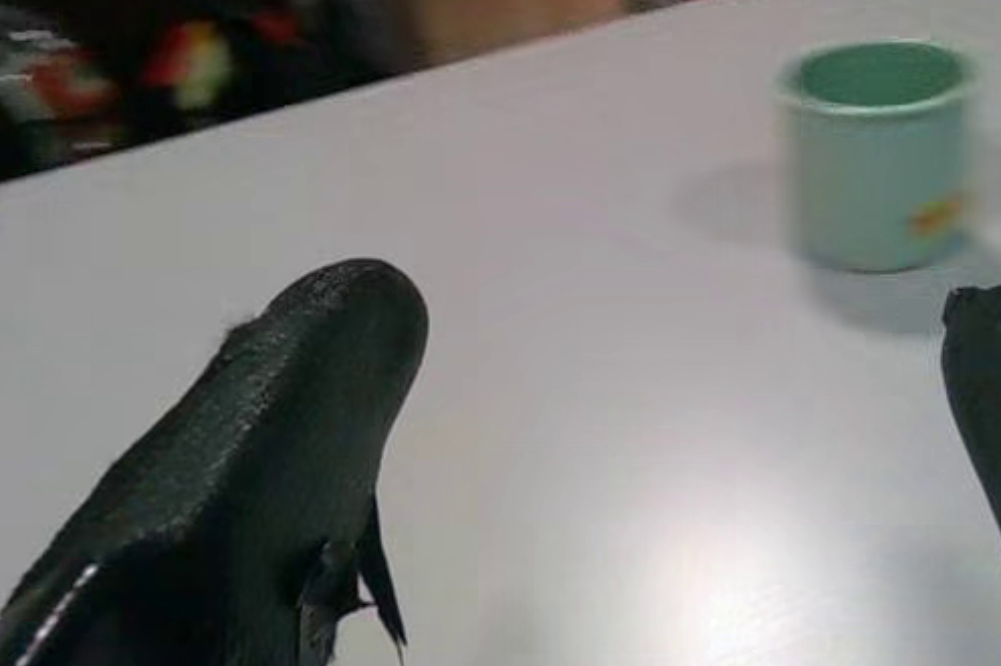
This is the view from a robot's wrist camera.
Width of the mug near (846, 148) please. [cm]
about 6.8 cm
Roughly how long would you say the mug near (846, 148) is (cm)?
about 10.4 cm
